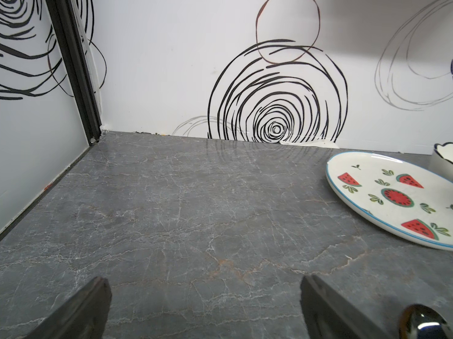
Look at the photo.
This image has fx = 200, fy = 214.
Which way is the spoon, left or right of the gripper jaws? right
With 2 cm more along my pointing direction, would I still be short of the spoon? yes
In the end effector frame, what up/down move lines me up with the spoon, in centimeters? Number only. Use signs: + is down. 10.1
